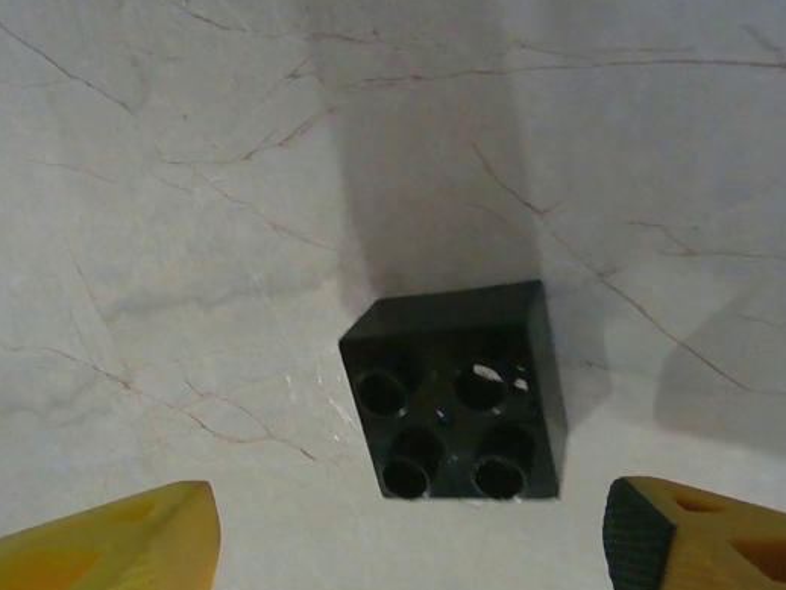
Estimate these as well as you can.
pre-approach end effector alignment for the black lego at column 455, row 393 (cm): 0.7 to the right, 1.6 up
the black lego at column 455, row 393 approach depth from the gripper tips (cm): 0.9
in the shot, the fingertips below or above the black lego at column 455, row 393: below
